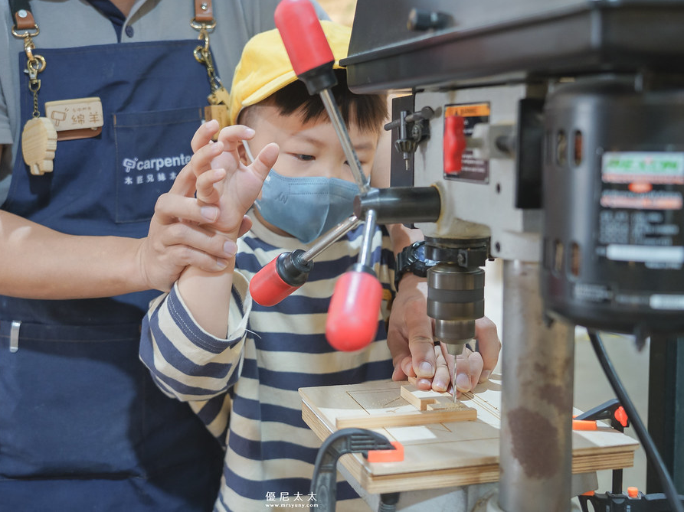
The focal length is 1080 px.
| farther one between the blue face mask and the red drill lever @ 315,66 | The blue face mask. |
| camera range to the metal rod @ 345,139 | 92 cm. |
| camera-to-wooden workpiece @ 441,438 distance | 95 cm. |
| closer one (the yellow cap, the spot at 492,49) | The spot at 492,49. |
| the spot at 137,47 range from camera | 128 cm. |
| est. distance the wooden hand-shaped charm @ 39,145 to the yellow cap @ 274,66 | 28 cm. |
